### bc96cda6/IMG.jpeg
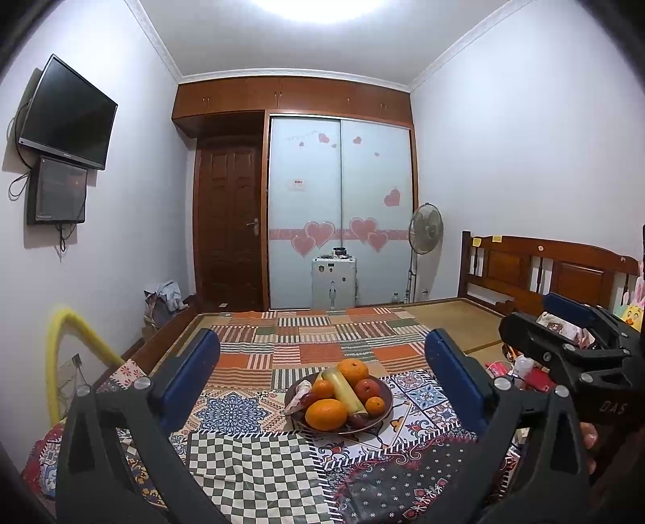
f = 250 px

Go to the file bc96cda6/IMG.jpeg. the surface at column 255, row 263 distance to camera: 2.8 m
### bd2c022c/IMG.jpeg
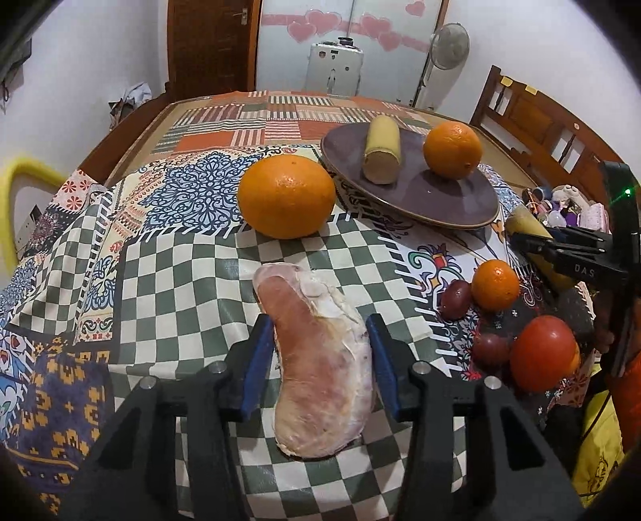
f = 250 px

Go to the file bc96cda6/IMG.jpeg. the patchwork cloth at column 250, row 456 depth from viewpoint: 0.3 m
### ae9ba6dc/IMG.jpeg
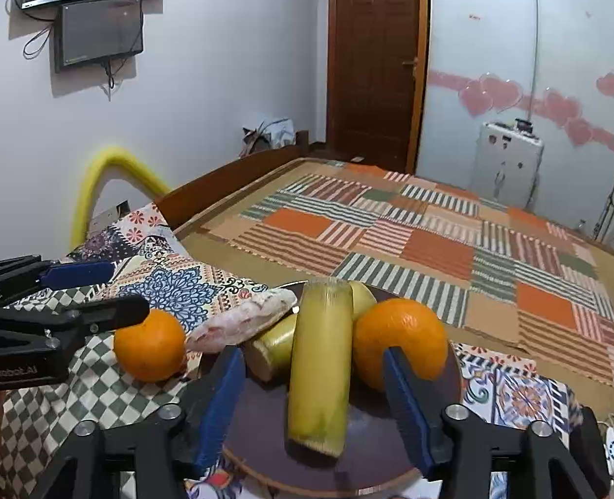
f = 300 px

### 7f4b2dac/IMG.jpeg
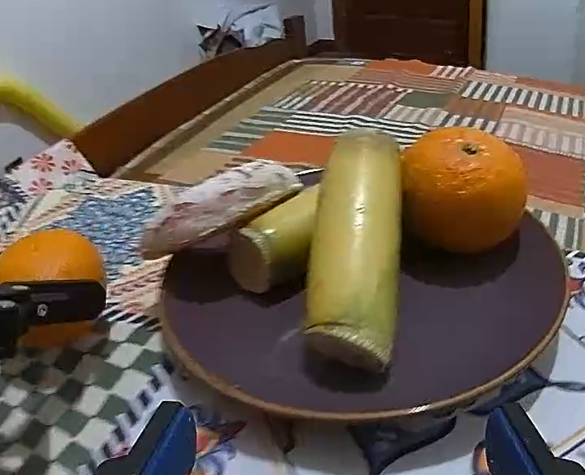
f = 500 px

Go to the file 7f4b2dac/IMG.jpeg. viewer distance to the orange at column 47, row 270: 0.2 m
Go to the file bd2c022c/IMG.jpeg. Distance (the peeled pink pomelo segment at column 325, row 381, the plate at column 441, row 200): 0.2 m
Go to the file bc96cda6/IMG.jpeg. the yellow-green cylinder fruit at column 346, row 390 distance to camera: 0.4 m
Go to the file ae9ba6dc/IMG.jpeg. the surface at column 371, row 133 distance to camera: 2.5 m
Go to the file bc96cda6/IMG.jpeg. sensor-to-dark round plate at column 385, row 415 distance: 0.3 m
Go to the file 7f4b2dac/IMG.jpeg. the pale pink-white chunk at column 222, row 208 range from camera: 0.2 m
